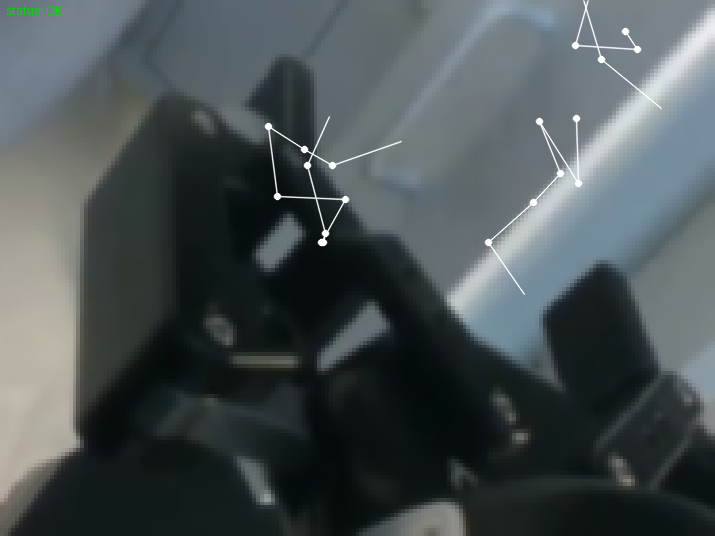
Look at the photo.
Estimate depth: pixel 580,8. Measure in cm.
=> The camera is 31 centimetres from pixel 580,8.
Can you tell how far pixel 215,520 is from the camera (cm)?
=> The camera is 130 centimetres from pixel 215,520.
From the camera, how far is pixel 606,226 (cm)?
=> Roughly 49 centimetres.
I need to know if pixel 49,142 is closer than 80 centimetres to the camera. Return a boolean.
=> True
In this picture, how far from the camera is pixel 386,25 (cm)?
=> 53 centimetres.
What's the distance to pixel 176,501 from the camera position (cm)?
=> 129 centimetres.
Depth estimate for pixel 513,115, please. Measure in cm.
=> Maybe 32 centimetres.
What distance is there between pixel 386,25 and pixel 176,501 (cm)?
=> Roughly 89 centimetres in a straight line.
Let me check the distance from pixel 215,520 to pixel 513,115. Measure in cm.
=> It comes to 107 centimetres.
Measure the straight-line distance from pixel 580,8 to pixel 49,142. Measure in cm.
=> I get 39 centimetres.
